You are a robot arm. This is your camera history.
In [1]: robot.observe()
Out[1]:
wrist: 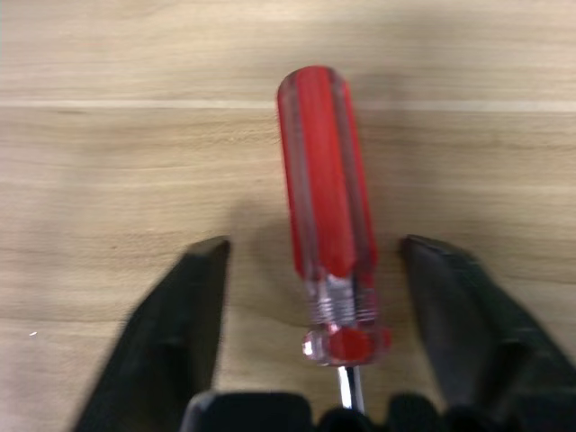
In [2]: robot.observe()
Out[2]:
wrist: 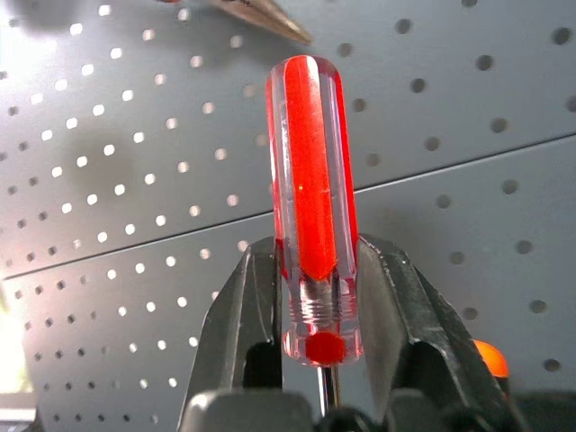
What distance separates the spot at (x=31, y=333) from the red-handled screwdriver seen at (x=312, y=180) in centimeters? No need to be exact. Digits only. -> 26
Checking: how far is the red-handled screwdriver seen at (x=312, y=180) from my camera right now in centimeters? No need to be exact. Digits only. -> 10
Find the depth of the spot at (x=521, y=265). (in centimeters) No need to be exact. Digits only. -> 16
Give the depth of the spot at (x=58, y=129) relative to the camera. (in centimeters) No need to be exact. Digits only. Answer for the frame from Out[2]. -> 22
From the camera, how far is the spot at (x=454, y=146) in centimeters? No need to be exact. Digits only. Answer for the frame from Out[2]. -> 16
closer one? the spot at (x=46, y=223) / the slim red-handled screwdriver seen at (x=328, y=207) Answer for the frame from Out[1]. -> slim red-handled screwdriver seen at (x=328, y=207)
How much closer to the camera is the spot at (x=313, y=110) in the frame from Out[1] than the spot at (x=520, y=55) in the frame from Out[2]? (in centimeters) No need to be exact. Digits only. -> 5
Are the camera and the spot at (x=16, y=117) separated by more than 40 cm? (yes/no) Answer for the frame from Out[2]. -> no
